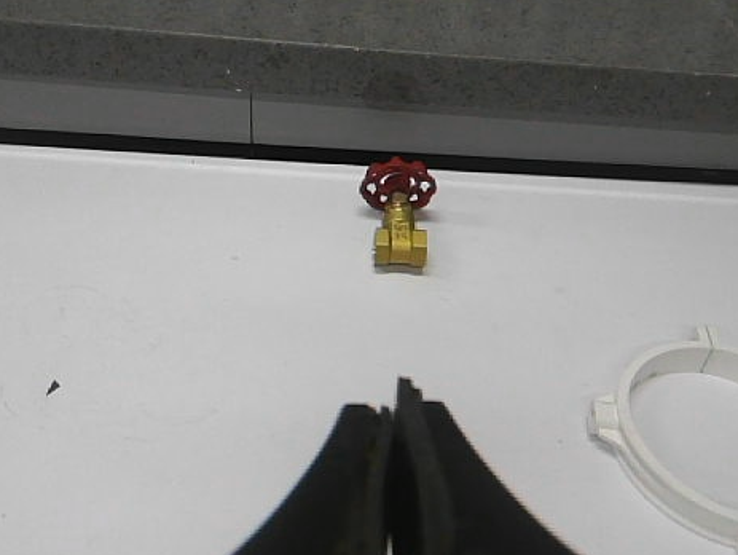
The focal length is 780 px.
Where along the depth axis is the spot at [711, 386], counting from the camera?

45.4cm from the camera.

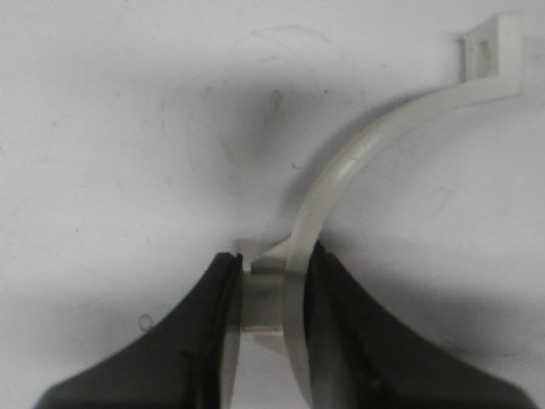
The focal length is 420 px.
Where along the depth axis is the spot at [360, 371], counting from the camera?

6.9cm from the camera.

